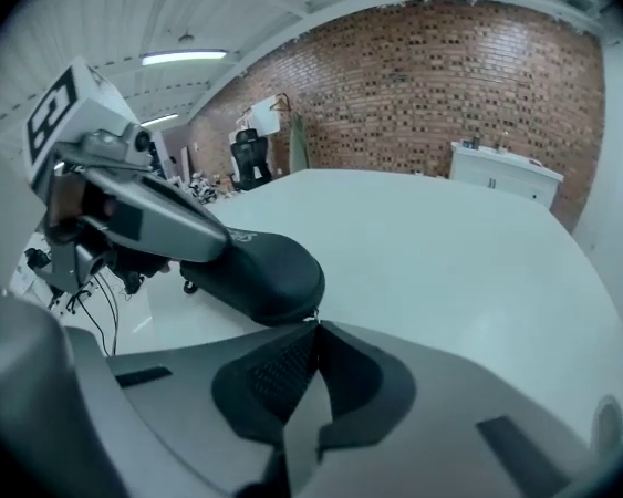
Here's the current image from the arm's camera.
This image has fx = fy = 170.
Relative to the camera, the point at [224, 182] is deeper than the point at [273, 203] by 288 centimeters.
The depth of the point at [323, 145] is 206 centimeters.
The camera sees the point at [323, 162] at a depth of 221 centimeters.
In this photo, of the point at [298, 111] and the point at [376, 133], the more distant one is the point at [298, 111].
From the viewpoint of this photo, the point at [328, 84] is 151 centimeters away.
